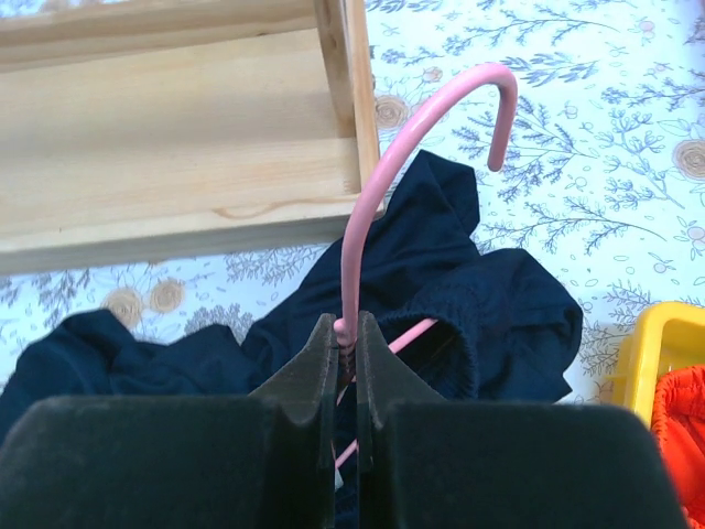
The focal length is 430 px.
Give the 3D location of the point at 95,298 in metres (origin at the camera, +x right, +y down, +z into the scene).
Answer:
(-0.222, 0.025, 0.369)

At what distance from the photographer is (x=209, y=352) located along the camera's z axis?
311mm

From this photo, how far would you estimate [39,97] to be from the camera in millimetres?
427

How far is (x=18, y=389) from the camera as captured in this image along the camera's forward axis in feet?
0.983

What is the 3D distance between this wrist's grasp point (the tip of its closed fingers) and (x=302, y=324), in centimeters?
16.8

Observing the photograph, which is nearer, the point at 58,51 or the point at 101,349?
the point at 101,349

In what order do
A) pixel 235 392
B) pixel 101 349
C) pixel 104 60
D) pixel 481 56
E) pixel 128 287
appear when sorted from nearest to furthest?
pixel 235 392 < pixel 101 349 < pixel 128 287 < pixel 481 56 < pixel 104 60

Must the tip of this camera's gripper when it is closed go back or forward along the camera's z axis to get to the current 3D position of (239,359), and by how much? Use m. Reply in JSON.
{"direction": "forward", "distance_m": 0.159}

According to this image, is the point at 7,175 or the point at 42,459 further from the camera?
the point at 7,175

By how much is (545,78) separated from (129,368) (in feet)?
1.375

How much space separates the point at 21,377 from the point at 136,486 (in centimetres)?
35.9

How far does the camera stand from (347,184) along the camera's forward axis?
1.215 ft

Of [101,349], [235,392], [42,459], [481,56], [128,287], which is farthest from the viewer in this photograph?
[481,56]

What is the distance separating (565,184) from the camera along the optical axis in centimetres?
35.8

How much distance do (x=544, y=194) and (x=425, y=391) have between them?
1.057ft

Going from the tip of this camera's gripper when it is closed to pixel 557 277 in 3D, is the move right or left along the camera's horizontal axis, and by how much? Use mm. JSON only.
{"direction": "right", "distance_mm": 162}

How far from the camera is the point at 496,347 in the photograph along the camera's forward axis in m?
0.258

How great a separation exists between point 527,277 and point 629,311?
108 millimetres

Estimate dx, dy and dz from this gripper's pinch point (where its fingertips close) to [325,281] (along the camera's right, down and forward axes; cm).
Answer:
(-1.9, -1.0, 17.8)

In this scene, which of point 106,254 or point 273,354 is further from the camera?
point 106,254

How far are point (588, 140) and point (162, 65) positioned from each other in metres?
0.406

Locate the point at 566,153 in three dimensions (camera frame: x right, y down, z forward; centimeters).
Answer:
(18.2, -9.8, 36.6)

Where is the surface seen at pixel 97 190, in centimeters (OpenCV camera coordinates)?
(-23.4, -7.3, 39.3)

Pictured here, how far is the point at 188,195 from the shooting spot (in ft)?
1.256

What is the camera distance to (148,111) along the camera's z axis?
41.1 cm

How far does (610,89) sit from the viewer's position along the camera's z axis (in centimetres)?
37.9

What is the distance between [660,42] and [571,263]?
0.232m
